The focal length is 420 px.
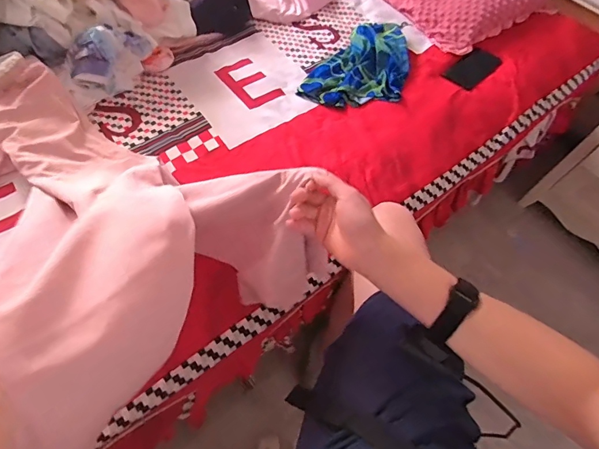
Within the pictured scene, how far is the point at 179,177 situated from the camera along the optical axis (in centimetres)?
80.4

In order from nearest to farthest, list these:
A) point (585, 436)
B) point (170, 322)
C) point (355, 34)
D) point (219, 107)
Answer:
point (585, 436) < point (170, 322) < point (219, 107) < point (355, 34)

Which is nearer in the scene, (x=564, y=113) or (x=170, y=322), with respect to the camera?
(x=170, y=322)

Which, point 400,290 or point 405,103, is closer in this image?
point 400,290

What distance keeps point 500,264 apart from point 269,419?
0.817 m

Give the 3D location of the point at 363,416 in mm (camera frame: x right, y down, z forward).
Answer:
(75, 234, 564)

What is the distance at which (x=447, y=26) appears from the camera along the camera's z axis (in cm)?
110.5

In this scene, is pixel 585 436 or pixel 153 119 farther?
pixel 153 119

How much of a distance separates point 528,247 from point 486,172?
403mm

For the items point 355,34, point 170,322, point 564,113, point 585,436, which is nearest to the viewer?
point 585,436

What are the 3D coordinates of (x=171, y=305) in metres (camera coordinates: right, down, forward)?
(-0.163, 0.102, 0.534)

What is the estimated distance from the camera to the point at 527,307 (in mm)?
1340

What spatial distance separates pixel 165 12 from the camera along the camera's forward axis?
957 mm

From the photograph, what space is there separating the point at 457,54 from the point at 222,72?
61.8 centimetres

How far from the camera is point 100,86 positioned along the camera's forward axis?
2.835 feet

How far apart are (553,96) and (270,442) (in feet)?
3.546

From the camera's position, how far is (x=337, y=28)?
113.1 cm

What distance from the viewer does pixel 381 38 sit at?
41.24 inches

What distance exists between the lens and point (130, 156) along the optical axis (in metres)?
0.791

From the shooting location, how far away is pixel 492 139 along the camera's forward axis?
3.324 ft

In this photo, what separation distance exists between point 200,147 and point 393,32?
60.5 centimetres

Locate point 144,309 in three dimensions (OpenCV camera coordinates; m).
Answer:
(-0.181, 0.098, 0.486)

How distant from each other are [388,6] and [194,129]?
0.703 meters
